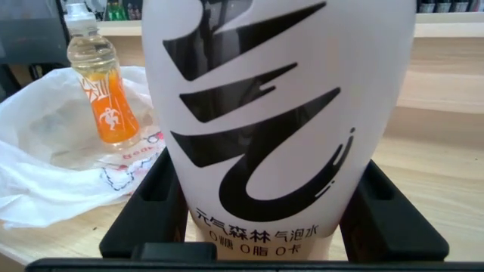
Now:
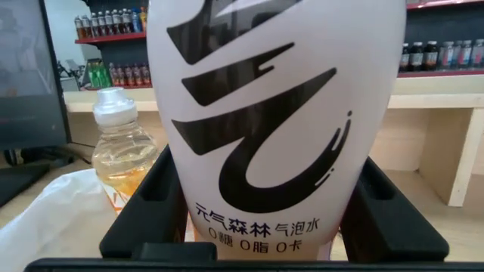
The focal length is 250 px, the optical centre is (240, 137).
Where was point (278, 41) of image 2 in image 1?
moved
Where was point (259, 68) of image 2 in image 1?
moved
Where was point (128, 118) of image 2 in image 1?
[83, 23]
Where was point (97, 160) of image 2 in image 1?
[66, 52]
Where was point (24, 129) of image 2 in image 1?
[38, 46]
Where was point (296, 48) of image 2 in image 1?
moved
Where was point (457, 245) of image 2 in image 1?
hidden
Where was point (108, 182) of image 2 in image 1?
[74, 68]
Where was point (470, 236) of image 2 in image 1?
hidden
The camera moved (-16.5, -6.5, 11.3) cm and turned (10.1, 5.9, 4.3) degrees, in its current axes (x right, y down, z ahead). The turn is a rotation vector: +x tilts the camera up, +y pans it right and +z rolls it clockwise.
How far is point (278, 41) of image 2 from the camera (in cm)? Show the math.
Match in image 1: it moved, so can't triangulate
Depth by eye ≈ 4.8 cm
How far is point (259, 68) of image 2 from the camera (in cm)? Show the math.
Match in image 1: it moved, so can't triangulate
Depth by eye ≈ 5.1 cm
